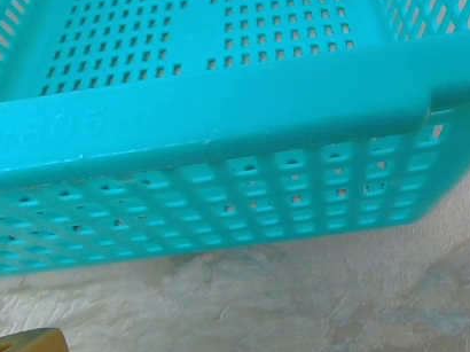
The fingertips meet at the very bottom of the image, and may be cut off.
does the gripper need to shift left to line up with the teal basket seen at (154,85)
Yep

